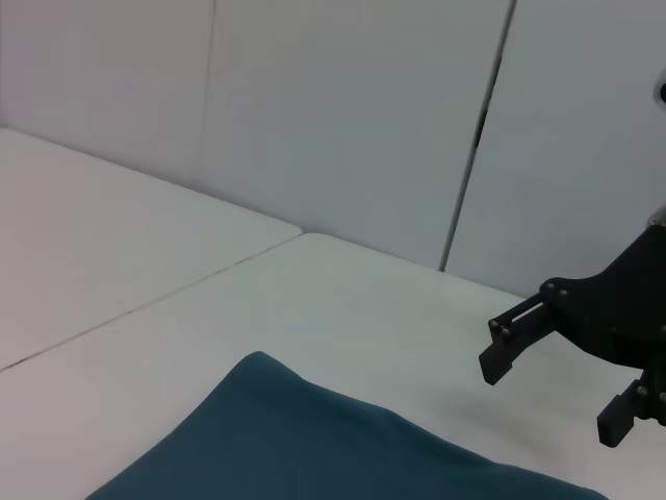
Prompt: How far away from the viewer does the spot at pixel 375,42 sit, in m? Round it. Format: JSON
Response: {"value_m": 0.77}

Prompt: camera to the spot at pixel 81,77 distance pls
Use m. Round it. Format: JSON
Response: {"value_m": 0.96}

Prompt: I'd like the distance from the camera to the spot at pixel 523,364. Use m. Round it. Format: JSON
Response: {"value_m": 0.60}

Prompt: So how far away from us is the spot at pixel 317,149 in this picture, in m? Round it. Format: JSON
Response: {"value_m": 0.84}

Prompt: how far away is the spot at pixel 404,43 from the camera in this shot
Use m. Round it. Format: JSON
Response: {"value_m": 0.76}

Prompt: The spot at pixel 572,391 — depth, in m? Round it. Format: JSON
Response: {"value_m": 0.57}

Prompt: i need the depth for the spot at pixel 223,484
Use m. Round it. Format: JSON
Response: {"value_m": 0.36}

